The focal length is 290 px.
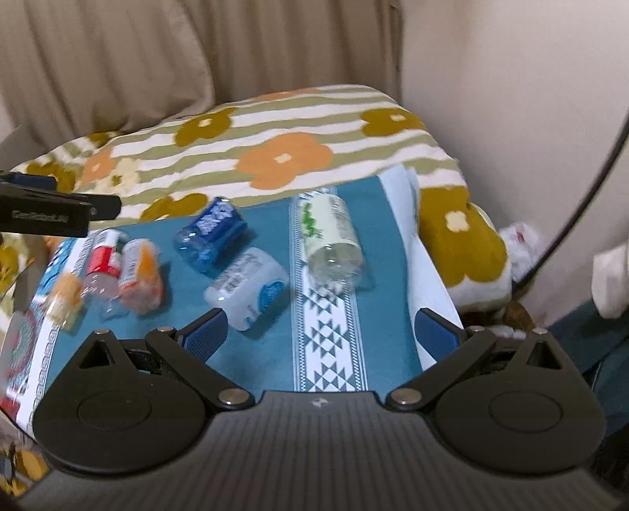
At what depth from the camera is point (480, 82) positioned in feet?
2.19

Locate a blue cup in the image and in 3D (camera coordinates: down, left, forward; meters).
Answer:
(214, 233), at (-0.012, 0.126, 0.335)

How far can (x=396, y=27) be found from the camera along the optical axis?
3.281 ft

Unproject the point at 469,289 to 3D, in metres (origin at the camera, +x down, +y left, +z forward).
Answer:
(0.082, -0.271, 0.476)

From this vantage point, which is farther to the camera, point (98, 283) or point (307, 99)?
point (307, 99)

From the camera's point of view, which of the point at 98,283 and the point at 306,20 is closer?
the point at 98,283

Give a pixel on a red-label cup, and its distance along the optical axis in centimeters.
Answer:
[102, 267], 31.1 centimeters

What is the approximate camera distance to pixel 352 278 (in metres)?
0.33

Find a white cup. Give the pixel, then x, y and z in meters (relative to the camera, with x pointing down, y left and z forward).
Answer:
(247, 289), at (0.044, 0.069, 0.274)

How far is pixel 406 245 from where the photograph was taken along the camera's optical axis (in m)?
0.34

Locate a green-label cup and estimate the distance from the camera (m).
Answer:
(328, 236), 0.300 m

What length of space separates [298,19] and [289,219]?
115.4cm

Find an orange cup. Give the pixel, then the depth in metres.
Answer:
[141, 275], 0.300 metres

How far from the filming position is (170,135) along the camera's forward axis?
3.361 feet

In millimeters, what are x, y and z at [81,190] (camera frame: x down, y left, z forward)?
(-226, 1008, 926)

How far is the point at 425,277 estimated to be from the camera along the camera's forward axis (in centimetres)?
26.4

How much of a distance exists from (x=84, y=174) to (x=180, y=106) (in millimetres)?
572

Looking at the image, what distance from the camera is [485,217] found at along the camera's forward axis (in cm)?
56.8

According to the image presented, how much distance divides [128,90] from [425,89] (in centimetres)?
138.6

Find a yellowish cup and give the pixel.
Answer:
[65, 300]

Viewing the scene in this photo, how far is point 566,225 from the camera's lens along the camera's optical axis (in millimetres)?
339

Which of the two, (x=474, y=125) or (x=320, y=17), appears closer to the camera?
(x=474, y=125)

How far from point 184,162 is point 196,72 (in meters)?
0.48
